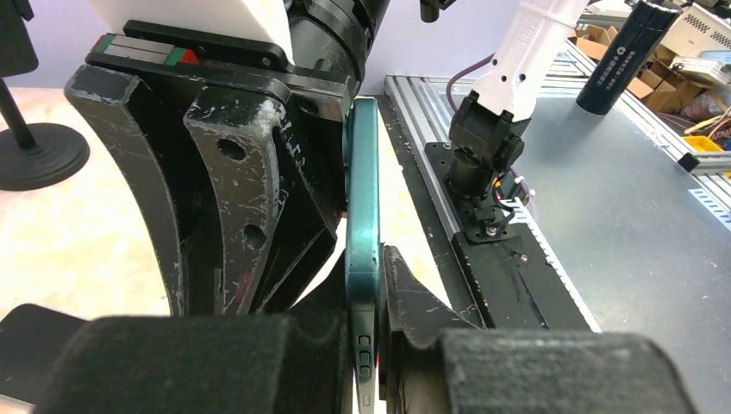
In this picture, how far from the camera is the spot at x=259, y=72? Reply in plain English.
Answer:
The camera sees the spot at x=259, y=72 at a depth of 10.2cm.
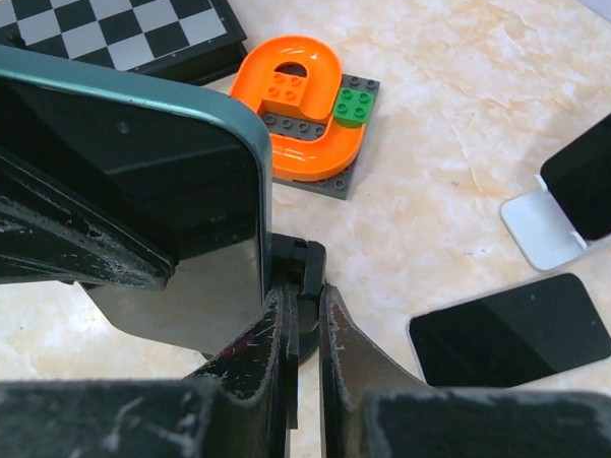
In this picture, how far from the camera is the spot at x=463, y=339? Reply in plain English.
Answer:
The camera sees the spot at x=463, y=339 at a depth of 33.2cm.
